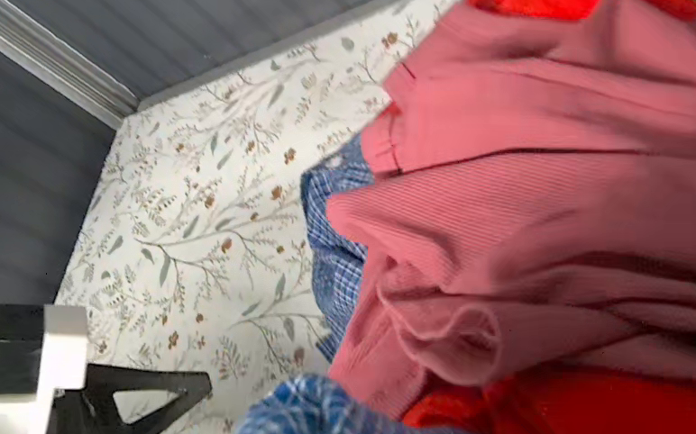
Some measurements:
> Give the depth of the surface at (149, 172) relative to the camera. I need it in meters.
0.786m
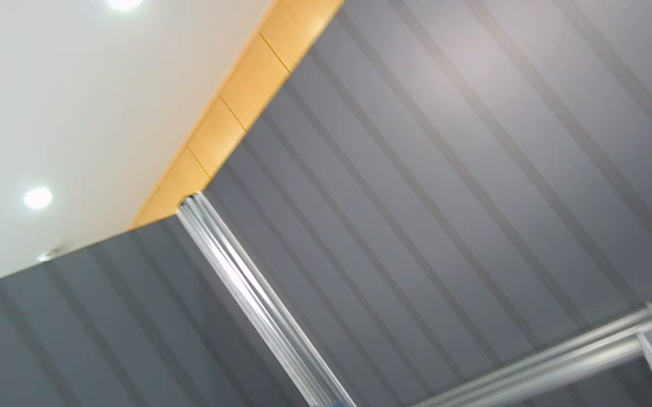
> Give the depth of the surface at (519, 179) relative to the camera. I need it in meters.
0.434m
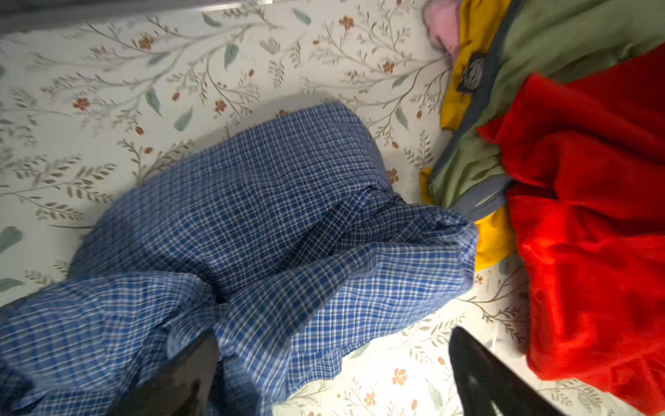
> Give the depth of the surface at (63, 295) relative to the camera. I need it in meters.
0.149m
